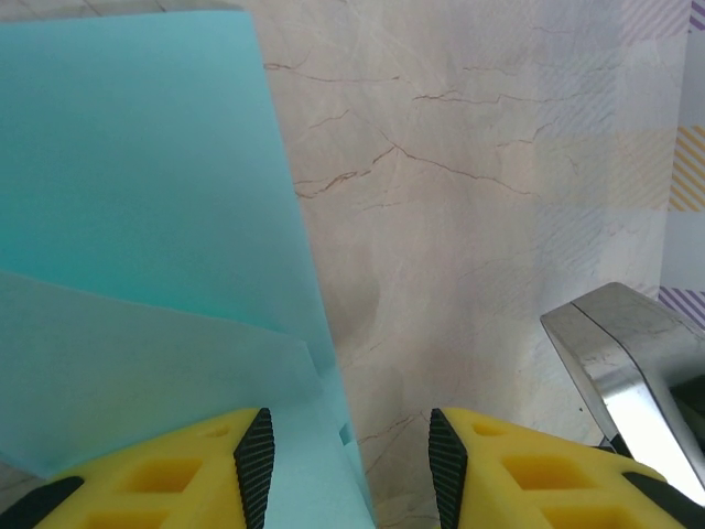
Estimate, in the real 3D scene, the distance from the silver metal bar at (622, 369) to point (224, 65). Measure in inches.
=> around 4 inches
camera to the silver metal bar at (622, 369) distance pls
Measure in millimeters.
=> around 84 millimeters
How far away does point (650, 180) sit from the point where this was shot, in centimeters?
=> around 34 centimeters
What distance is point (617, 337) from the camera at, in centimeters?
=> around 9 centimeters
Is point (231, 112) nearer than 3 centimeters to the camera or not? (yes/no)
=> no
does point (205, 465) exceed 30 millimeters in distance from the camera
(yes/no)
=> yes
